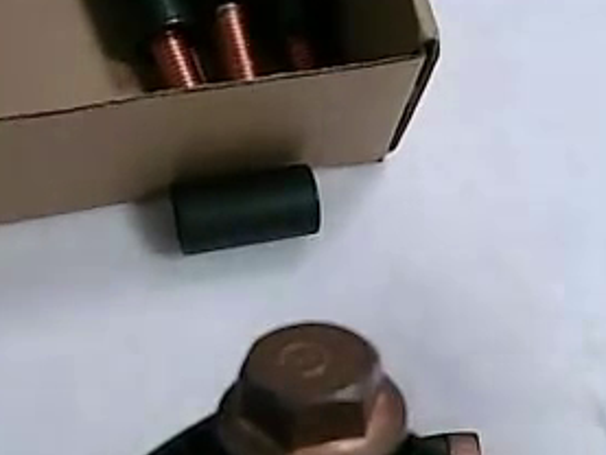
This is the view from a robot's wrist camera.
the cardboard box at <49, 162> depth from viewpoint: 276 millimeters
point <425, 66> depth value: 282 millimeters
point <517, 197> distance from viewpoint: 316 millimeters
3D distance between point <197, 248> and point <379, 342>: 60 millimeters
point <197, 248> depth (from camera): 293 millimeters
